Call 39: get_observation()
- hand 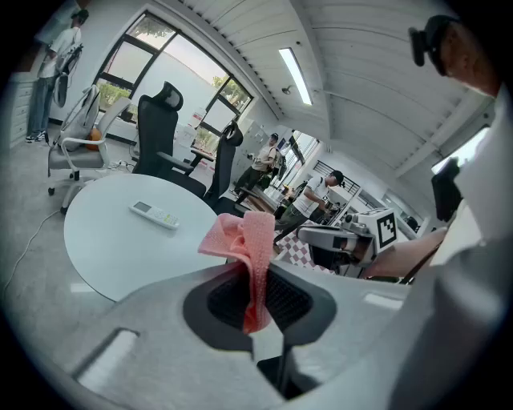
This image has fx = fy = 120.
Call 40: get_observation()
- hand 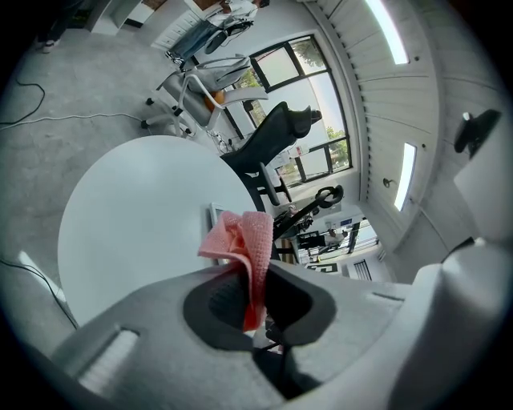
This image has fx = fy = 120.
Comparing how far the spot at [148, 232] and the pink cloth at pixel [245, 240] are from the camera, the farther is the spot at [148, 232].
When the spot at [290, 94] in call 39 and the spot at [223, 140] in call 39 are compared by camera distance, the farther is the spot at [290, 94] in call 39.
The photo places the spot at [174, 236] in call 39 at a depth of 1.0 ft.
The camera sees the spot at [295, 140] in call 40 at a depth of 3.4 ft.
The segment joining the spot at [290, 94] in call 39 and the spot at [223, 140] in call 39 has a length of 9.8 ft.
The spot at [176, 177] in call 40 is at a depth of 0.6 ft.
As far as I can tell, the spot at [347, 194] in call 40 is 10.8 ft from the camera.
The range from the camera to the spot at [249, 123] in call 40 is 8.5 ft.
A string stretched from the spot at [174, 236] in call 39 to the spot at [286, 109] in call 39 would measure 14.0 ft.
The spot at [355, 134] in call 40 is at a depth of 7.5 ft.
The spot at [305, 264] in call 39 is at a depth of 4.2 ft.
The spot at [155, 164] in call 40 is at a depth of 0.5 ft.
